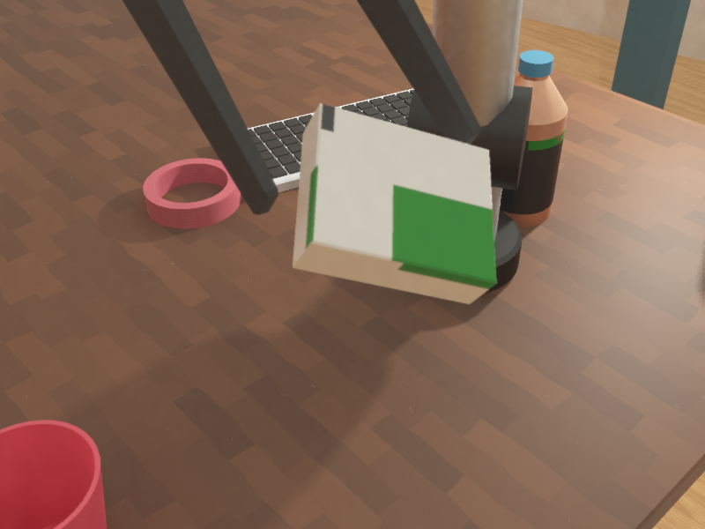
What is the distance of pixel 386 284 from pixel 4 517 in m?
0.33

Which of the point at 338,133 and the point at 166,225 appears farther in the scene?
the point at 166,225

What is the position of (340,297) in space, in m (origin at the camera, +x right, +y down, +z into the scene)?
(-0.011, 0.029, 0.685)

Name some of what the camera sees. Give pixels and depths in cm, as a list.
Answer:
- box (394, 207): 28.8 cm

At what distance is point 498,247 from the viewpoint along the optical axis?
2.233 feet

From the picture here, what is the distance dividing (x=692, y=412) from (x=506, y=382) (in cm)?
13.7

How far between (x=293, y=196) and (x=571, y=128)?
0.35 metres

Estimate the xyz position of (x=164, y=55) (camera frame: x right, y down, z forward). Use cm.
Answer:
(-7.3, -8.1, 29.9)

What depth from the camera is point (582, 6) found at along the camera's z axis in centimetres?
325.3

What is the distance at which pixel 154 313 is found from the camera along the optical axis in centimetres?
67.3

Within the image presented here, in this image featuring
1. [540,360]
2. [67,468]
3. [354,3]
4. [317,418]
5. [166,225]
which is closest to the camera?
[67,468]

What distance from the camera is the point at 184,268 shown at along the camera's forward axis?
72.2cm

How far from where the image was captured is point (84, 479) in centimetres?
48.1

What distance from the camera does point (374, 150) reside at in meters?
0.30

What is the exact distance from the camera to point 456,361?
62.0 cm

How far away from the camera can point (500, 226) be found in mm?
706

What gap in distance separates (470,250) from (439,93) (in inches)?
3.20

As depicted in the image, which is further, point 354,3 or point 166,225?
point 354,3
